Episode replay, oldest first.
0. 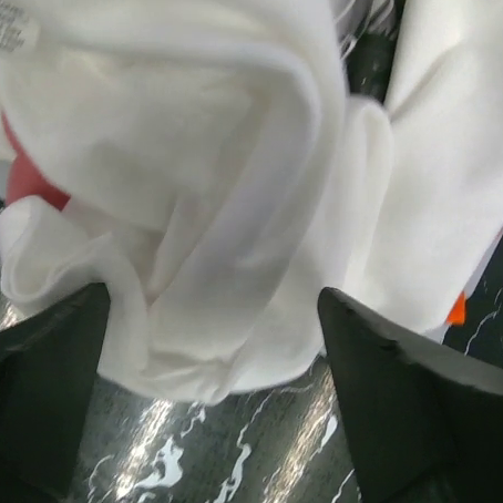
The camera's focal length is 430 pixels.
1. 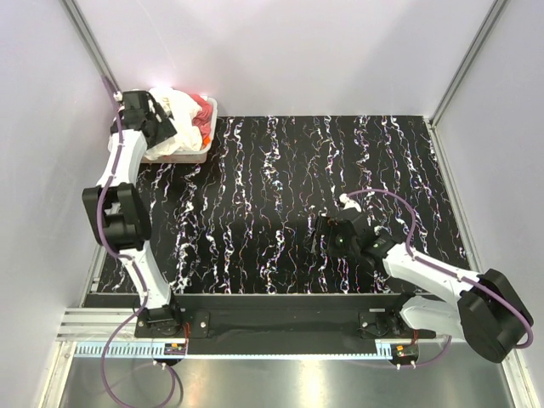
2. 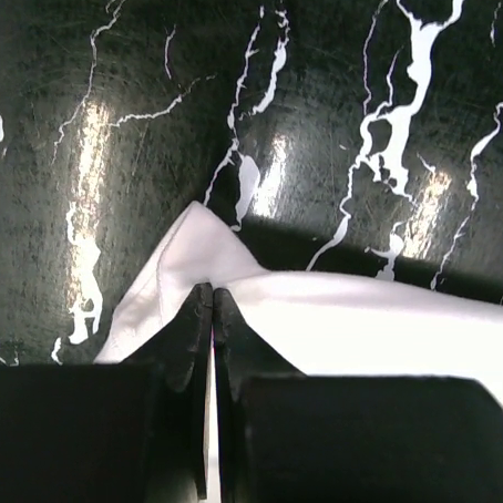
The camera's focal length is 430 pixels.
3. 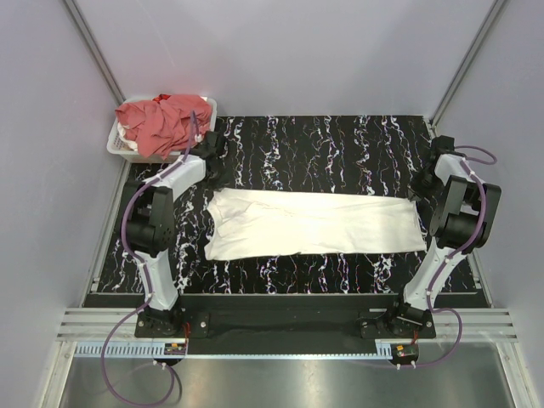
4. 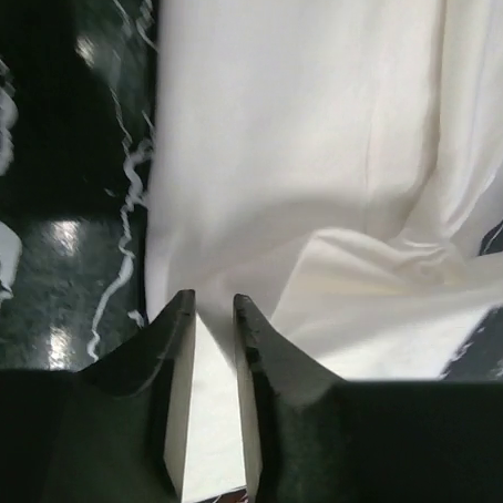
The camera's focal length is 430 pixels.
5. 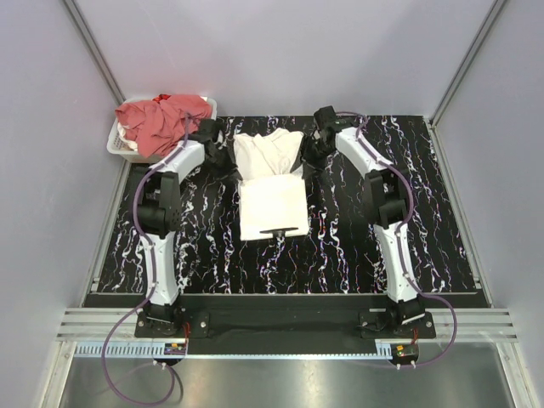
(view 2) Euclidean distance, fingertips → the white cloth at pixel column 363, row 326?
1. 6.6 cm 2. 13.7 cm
1.
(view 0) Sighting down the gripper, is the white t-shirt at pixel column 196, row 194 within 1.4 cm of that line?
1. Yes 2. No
2.
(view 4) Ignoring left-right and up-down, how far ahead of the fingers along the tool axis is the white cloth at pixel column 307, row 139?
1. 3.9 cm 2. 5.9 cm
2.
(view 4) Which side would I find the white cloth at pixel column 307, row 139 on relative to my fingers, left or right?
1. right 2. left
1.
